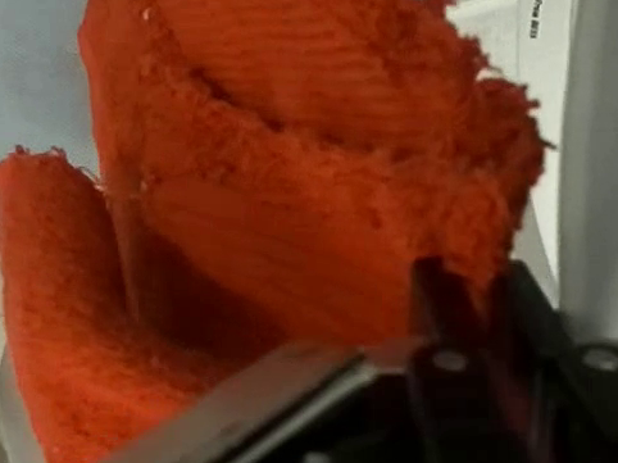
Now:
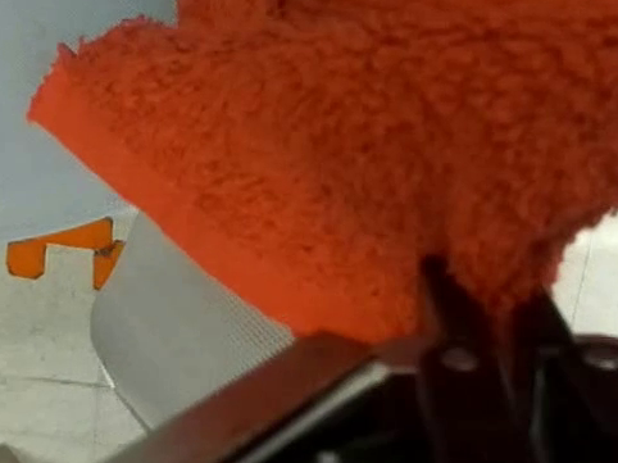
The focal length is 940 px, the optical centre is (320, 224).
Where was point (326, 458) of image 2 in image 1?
on the gripper
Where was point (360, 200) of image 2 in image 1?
moved
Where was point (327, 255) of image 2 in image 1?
out of view
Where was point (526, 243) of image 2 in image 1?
moved
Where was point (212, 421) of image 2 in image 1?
on the gripper
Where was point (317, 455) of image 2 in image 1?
on the gripper
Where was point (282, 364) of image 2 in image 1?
on the gripper
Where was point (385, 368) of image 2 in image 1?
on the gripper
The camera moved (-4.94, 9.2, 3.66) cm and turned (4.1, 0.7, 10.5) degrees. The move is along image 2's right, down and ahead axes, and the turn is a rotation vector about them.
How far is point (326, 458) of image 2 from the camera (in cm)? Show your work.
Same point in image 1: it moves with the camera, so can't triangulate
Depth by eye ≈ 11.6 cm
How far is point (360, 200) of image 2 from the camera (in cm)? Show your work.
Same point in image 1: it moved, so can't triangulate
Depth by eye ≈ 17.3 cm
